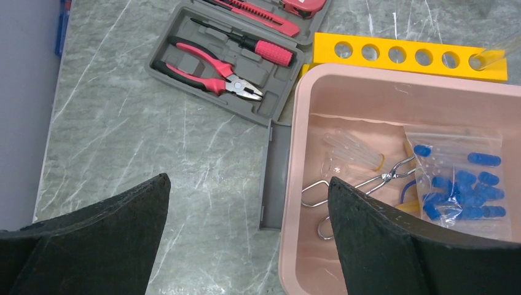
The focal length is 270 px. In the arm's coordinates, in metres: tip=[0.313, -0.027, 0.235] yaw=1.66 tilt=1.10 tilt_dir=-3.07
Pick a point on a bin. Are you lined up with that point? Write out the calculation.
Bin: at (295, 123)
Where the gripper would land if lowered vertically: (248, 195)
Gap right in the picture: about 0.040 m
Gap up in the picture: about 0.058 m
Picture right, in the arm's axes = (cos(yaw), sin(yaw)) = (cos(1.66), sin(1.66)) = (-0.089, 0.996)
Picture up, in the arm's axes = (-sin(yaw), cos(yaw)) = (-0.996, -0.089)
Move = gap right * picture right + gap up * picture up = 0.040 * (-0.089, 0.996) + 0.058 * (-0.996, -0.089) = (-0.061, 0.035) m
New position = tip + move = (0.313, -0.027) + (-0.061, 0.035) = (0.252, 0.008) m
Distance to move = sqrt((-0.061)^2 + 0.035^2) = 0.070 m
Lined up (within 0.02 m)? 0.070 >= 0.02, so no
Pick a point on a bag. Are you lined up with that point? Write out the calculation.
Bag: at (461, 185)
Where the gripper would land if lowered vertically: (248, 195)
Gap right in the picture: about 0.236 m
Gap up in the picture: about 0.010 m
Picture right, in the arm's axes = (cos(yaw), sin(yaw)) = (cos(1.66), sin(1.66)) = (-0.089, 0.996)
Picture up, in the arm's axes = (-sin(yaw), cos(yaw)) = (-0.996, -0.089)
Move = gap right * picture right + gap up * picture up = 0.236 * (-0.089, 0.996) + 0.010 * (-0.996, -0.089) = (-0.031, 0.234) m
New position = tip + move = (0.313, -0.027) + (-0.031, 0.234) = (0.282, 0.207) m
Distance to move = sqrt((-0.031)^2 + 0.234^2) = 0.236 m
Lined up (within 0.02 m)? 0.236 >= 0.02, so no
